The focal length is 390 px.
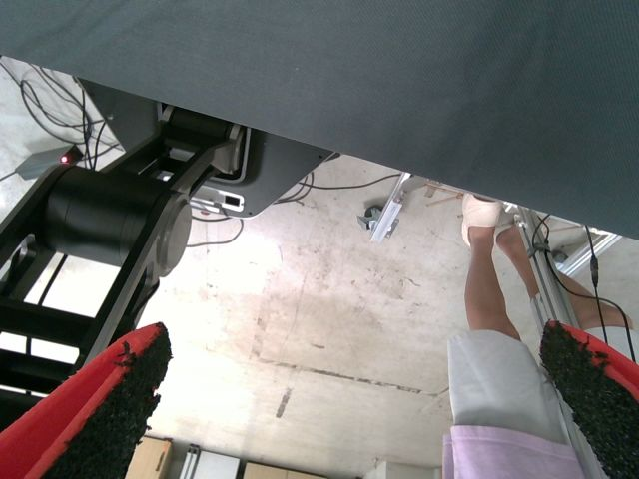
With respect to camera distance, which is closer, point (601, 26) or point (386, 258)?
point (601, 26)

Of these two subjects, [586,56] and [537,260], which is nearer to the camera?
[586,56]

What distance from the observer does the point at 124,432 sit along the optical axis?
0.075 meters

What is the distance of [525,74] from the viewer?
0.600ft

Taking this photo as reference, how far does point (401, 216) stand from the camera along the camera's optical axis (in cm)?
134.0

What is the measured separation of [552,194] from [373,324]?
1.645 meters

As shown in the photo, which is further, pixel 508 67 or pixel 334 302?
pixel 334 302

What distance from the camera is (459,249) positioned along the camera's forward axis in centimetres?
143.1

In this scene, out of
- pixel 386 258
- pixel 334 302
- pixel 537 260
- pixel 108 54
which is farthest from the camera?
pixel 334 302

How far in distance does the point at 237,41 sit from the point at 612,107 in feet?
0.619

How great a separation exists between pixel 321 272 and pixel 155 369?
151.0cm

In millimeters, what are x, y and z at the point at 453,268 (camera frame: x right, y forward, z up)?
(517, 1509, -87)

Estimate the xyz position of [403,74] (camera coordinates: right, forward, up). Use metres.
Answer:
(0.041, 0.189, 0.085)

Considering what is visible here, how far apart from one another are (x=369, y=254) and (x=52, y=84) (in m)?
1.151

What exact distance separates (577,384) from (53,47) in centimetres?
26.0

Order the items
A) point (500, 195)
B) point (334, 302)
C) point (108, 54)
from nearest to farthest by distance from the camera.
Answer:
point (108, 54)
point (500, 195)
point (334, 302)

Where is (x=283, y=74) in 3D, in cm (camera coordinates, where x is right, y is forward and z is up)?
(-2.0, 19.5, 8.8)

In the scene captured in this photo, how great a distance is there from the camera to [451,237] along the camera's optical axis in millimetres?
1389

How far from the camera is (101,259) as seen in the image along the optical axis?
1.636 ft

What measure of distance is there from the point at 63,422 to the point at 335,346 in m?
1.993

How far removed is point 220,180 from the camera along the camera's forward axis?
2.868 feet

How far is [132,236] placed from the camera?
48.2cm

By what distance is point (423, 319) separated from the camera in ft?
5.776
